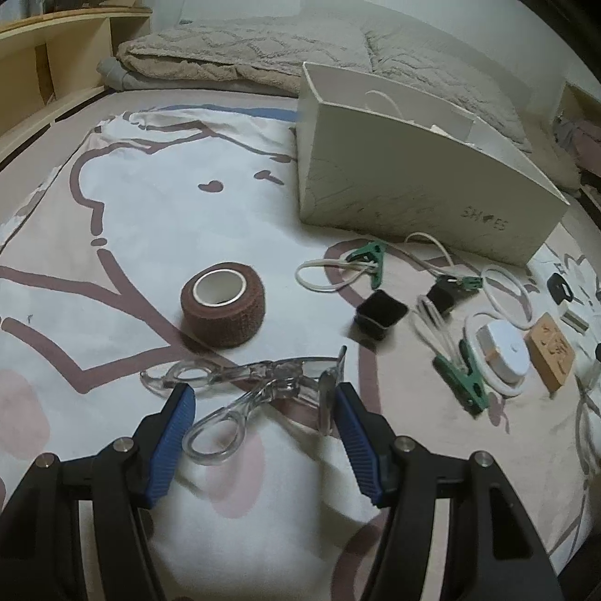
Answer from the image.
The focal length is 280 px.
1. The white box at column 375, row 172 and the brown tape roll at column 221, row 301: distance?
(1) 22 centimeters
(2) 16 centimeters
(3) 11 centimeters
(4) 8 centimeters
(2) 16 centimeters
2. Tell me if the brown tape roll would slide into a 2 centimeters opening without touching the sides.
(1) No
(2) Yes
(1) No
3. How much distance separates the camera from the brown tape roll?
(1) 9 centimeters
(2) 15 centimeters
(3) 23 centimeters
(2) 15 centimeters
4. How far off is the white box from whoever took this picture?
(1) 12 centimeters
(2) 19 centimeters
(2) 19 centimeters
